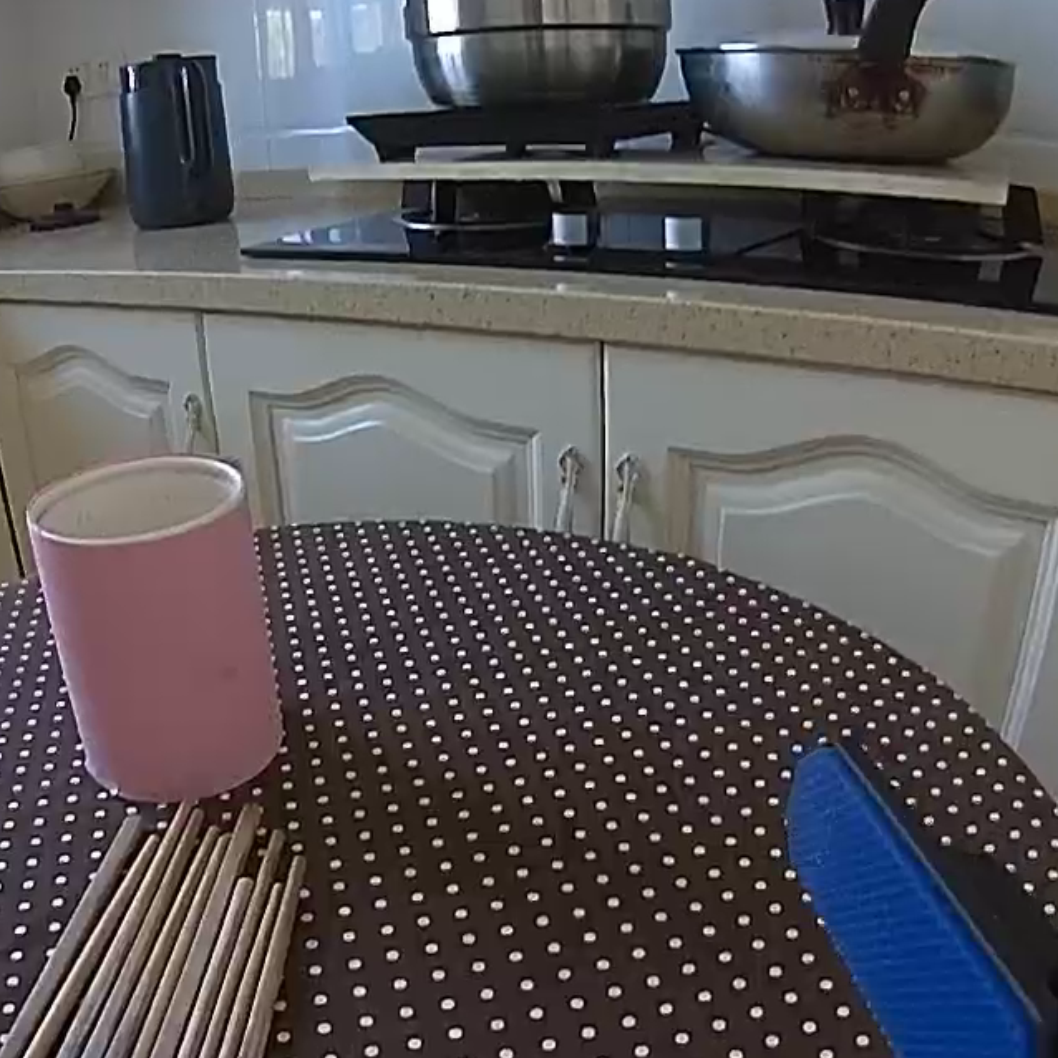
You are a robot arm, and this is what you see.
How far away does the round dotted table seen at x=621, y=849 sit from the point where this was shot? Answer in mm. Somewhere near 323 mm.
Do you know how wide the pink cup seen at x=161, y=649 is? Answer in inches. Maybe 3.0 in.
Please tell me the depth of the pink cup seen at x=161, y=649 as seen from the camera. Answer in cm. Roughly 34.3 cm from the viewpoint.
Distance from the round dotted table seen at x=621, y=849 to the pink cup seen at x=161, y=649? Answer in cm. That's roughly 17.1 cm.
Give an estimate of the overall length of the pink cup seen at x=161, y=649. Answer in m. It's about 0.135 m long.
